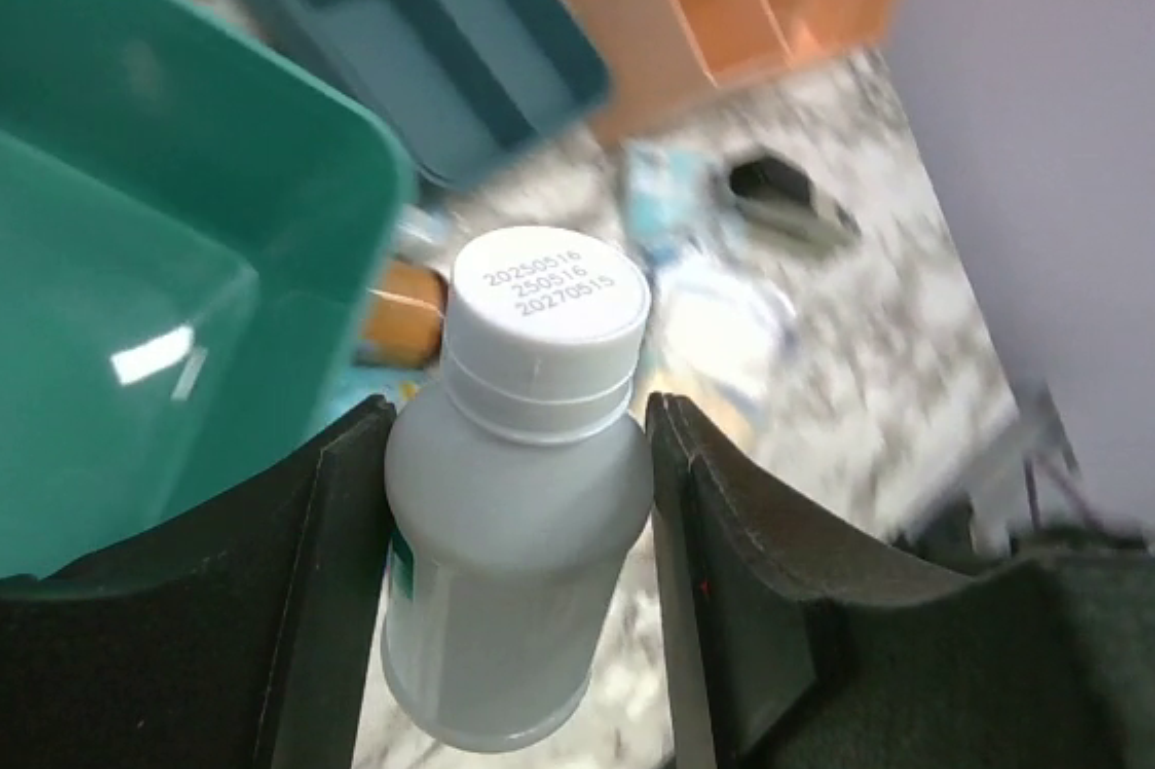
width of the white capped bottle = 1.6 inches
